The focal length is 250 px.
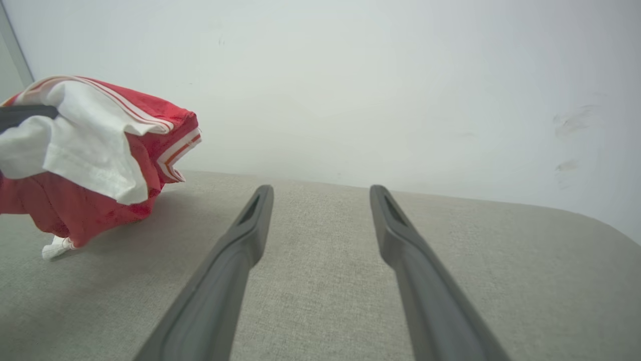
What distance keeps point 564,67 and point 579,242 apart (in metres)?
0.325

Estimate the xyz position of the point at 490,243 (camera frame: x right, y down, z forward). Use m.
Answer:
(0.212, 0.081, 0.295)

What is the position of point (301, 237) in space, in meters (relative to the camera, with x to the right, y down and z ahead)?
(-0.022, 0.074, 0.302)

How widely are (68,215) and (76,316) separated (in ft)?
0.305

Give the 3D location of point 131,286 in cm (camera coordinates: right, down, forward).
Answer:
(-18.8, 10.9, 23.9)

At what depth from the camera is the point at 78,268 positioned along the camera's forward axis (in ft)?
0.846

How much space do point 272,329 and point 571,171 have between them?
64.5 centimetres

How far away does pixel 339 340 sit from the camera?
0.194 metres

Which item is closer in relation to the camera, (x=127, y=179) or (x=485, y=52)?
(x=127, y=179)

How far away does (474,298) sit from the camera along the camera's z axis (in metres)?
0.225

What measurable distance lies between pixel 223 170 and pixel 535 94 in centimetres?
73.1

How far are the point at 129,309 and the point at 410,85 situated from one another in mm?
547

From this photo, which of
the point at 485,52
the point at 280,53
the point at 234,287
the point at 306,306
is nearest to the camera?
the point at 234,287

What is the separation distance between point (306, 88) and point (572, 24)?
0.495m

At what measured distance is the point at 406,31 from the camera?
17.91 inches

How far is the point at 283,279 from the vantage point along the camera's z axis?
0.245 meters

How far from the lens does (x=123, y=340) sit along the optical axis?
19.3cm

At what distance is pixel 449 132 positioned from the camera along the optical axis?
50.8cm

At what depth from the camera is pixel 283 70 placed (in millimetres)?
537

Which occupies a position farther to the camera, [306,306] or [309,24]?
[309,24]

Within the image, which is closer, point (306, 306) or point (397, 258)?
point (397, 258)

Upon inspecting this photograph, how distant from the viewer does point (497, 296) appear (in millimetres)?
226

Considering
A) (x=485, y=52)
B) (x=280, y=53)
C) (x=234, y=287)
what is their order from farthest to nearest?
(x=280, y=53) > (x=485, y=52) > (x=234, y=287)
